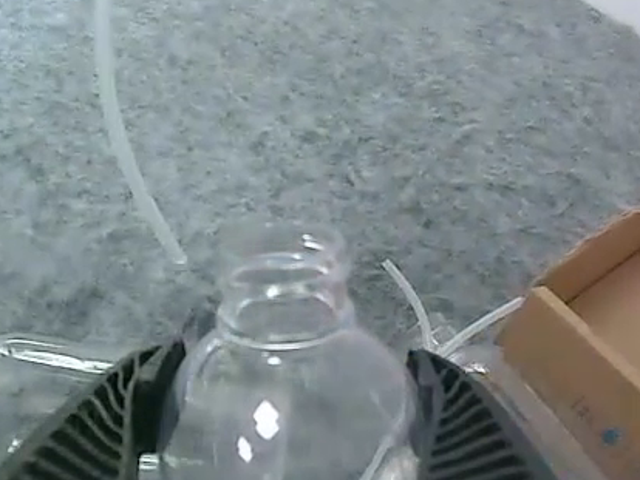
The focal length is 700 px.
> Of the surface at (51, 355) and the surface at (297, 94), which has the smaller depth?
The surface at (51, 355)
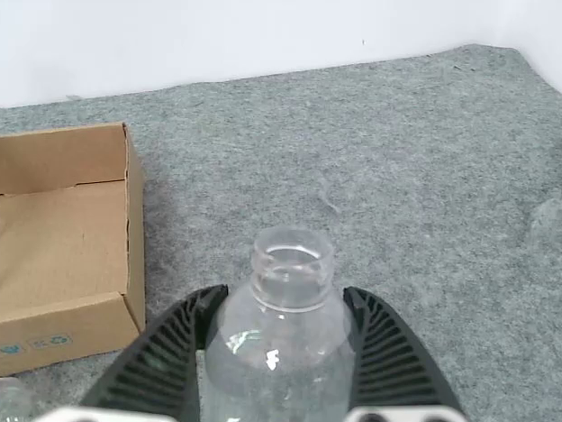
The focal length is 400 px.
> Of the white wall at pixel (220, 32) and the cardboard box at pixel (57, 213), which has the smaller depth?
The cardboard box
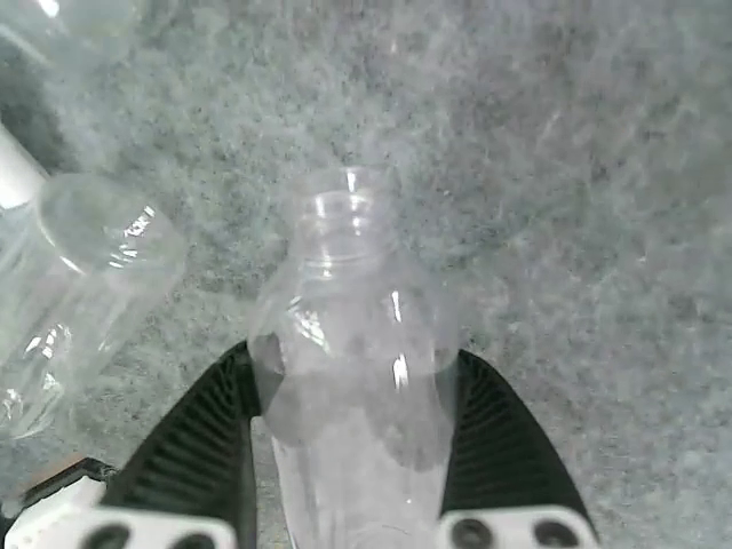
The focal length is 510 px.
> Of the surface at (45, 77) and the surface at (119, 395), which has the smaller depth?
The surface at (45, 77)
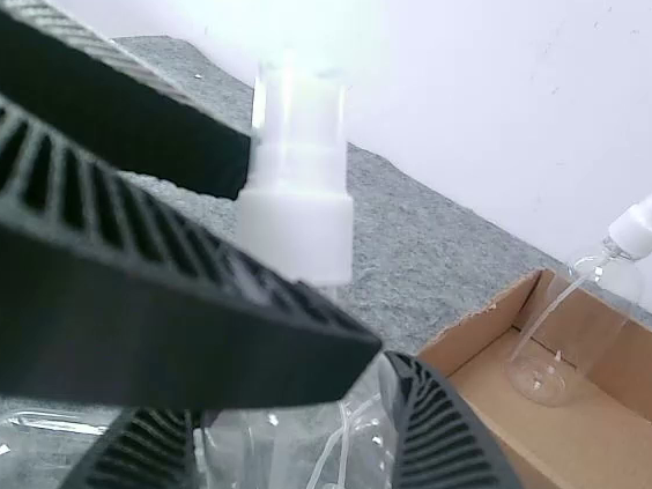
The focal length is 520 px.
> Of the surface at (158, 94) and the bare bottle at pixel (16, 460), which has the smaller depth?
The surface at (158, 94)
